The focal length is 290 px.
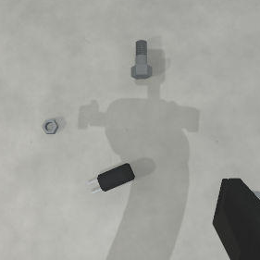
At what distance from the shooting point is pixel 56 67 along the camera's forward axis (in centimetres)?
40.8

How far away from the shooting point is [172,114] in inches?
15.71

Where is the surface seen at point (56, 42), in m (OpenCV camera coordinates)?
(-0.109, -0.132, 0.413)

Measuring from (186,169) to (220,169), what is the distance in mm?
43

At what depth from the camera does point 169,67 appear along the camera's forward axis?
407 millimetres

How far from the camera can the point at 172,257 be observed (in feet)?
1.24

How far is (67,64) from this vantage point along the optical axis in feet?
1.34

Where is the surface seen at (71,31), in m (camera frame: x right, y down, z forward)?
(-0.087, -0.147, 0.415)

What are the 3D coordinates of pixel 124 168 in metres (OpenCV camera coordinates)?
(-0.008, 0.049, 0.367)

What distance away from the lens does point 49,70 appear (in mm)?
408

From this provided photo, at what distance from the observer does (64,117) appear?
399mm

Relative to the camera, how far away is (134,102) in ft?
1.32

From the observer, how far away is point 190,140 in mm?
395
